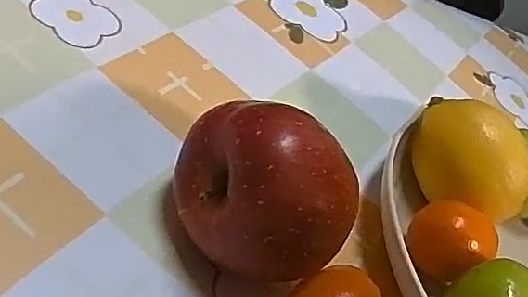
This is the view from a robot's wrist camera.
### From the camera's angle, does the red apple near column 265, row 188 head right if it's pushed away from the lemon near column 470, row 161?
no

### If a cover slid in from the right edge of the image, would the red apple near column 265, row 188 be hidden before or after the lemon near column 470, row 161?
after

